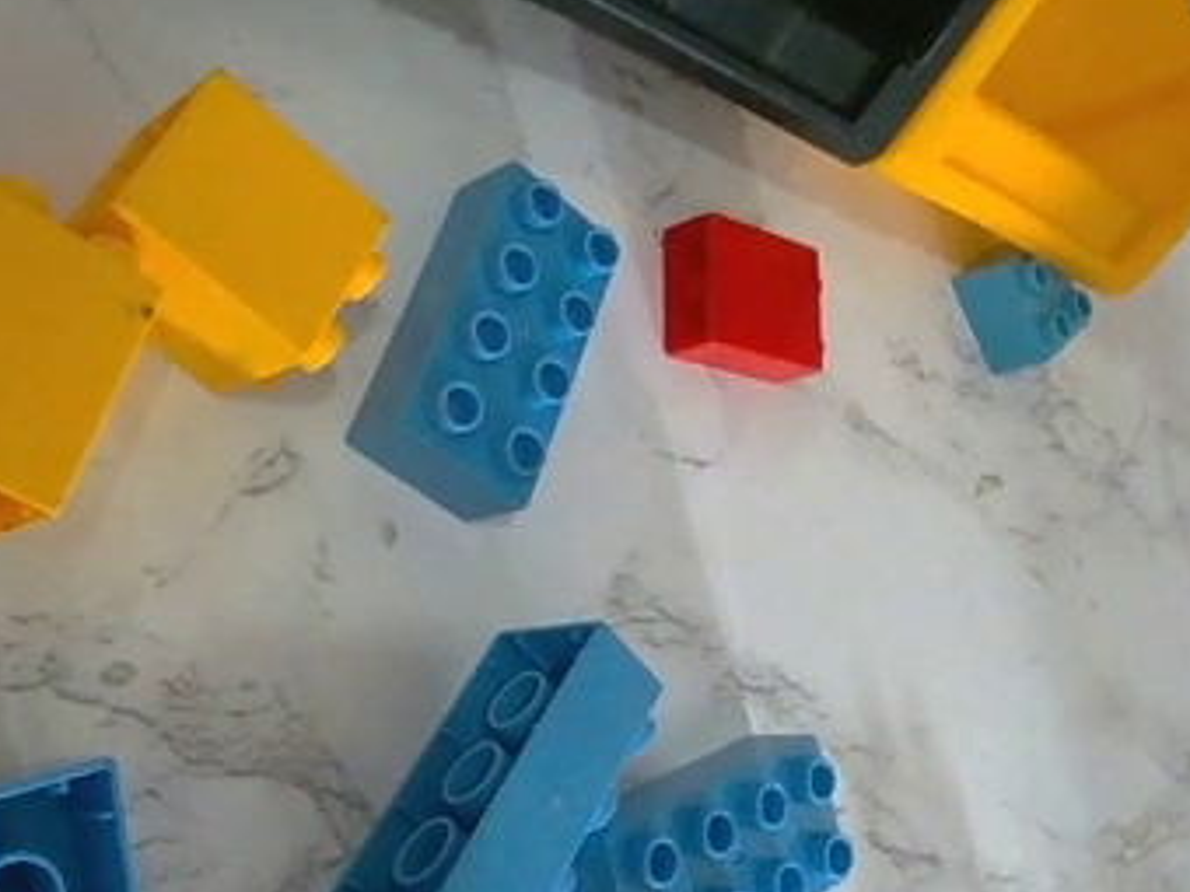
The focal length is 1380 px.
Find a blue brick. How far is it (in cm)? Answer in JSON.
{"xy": [460, 869], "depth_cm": 21.7}
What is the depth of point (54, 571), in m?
0.216
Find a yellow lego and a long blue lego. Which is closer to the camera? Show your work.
Yellow lego: at (257, 239), depth ≈ 21.7 cm
Long blue lego: at (722, 844), depth ≈ 26.7 cm
Comparison: 21.7 < 26.7
Answer: yellow lego
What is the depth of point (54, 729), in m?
0.211
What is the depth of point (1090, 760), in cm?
39.5
